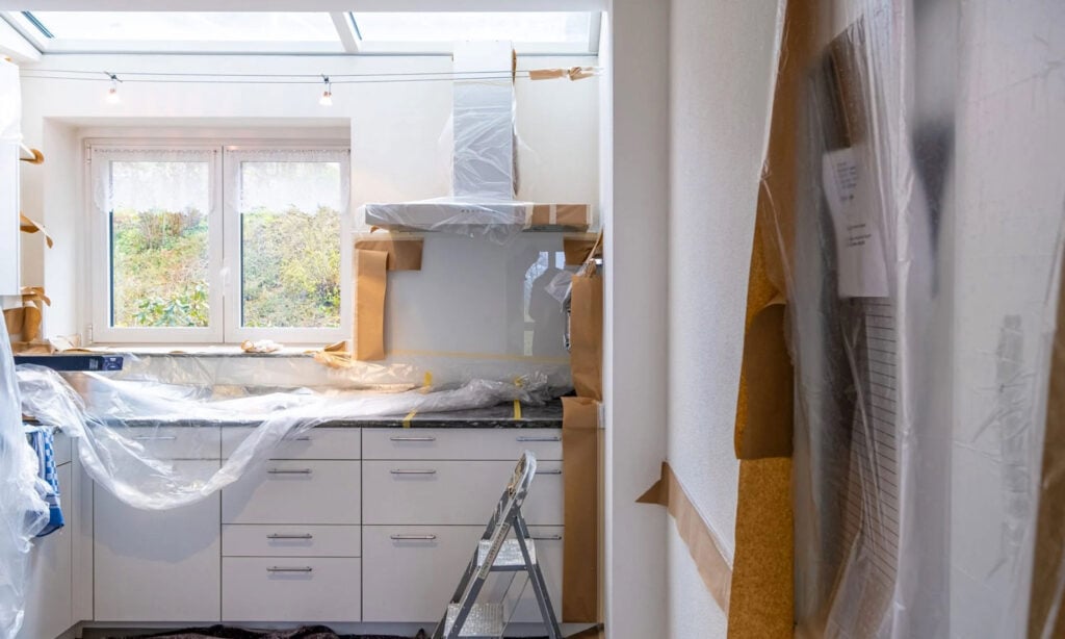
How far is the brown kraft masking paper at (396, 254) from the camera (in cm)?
293.2
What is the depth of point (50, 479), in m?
2.05
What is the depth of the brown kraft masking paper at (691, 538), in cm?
139.9
